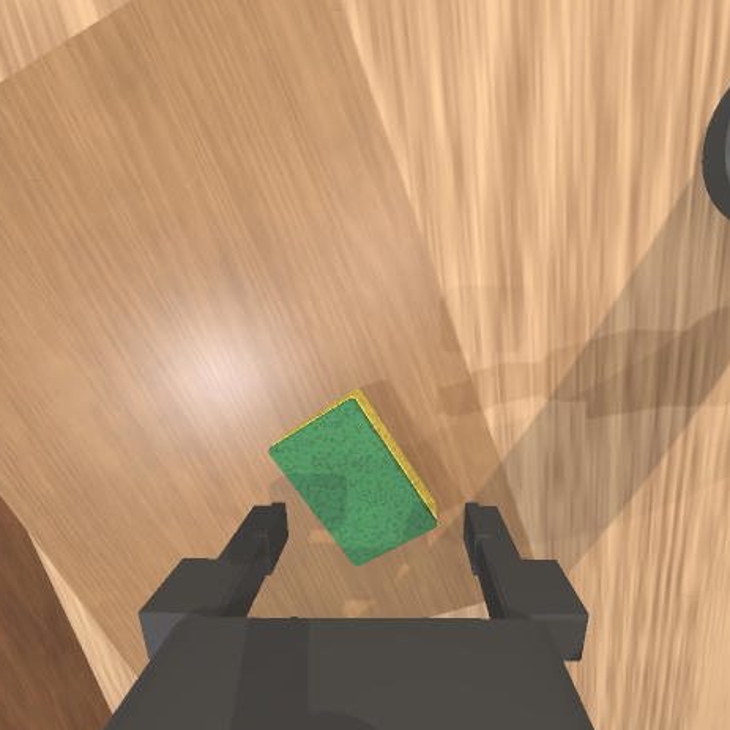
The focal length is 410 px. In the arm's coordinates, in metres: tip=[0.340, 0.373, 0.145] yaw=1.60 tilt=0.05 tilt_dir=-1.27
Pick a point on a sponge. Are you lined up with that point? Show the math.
Sponge: at (355, 478)
Going straight down, the gripper lands at: (393, 431)
Error right in the image ≈ -0.023 m
Error up in the image ≈ -0.021 m
Image right, in the arm's axes = (cos(yaw), sin(yaw)) = (cos(1.60), sin(1.60)) = (-0.029, 1.000)
Image up, in the arm's axes = (-sin(yaw), cos(yaw)) = (-1.000, -0.029)
Move = error right × image right + error up × image up = -0.023 × (-0.029, 1.000) + (-0.021) × (-1.000, -0.029) = (0.022, -0.022) m
Target = tip + move = (0.340, 0.373) + (0.022, -0.022) = (0.362, 0.351) m
Distance to move = √(0.022² + (-0.022)²) = 0.031 m
Lined up (within 0.02 m)? 0.031 ≥ 0.02, so no
